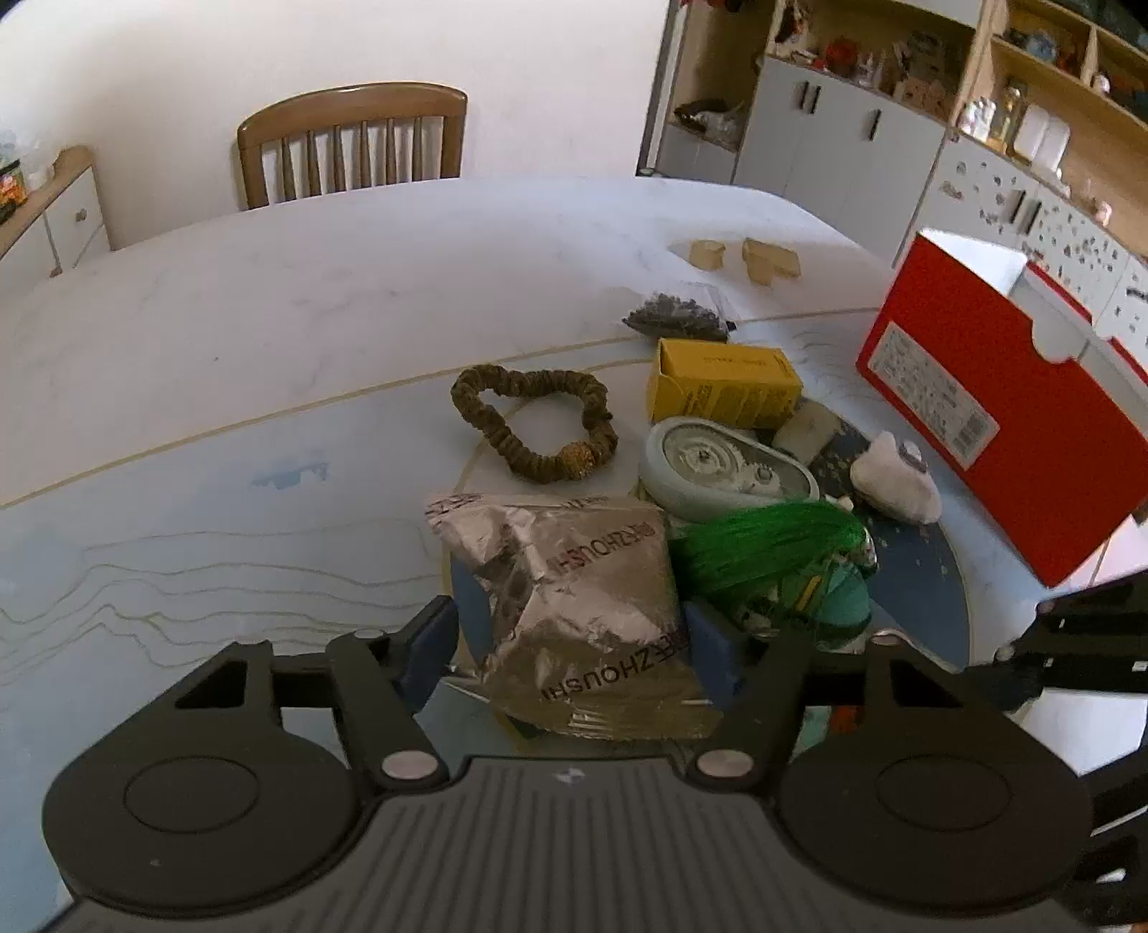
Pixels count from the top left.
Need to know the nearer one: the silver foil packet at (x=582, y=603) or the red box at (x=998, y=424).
Of the silver foil packet at (x=582, y=603) and the red box at (x=998, y=424), nearest the camera position is the silver foil packet.

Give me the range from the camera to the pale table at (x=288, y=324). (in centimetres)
The estimated depth of the pale table at (x=288, y=324) from the camera is 27.6 cm.

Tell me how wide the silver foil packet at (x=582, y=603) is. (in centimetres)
The real width of the silver foil packet at (x=582, y=603) is roughly 5.1 cm.

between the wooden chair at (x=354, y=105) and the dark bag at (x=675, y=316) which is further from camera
Ranking the wooden chair at (x=354, y=105) and the dark bag at (x=675, y=316) by depth, the farther comes out as the wooden chair.

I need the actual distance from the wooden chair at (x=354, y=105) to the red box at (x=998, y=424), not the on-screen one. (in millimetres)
The 3D distance between the wooden chair at (x=354, y=105) and the red box at (x=998, y=424) comes to 1076 mm.

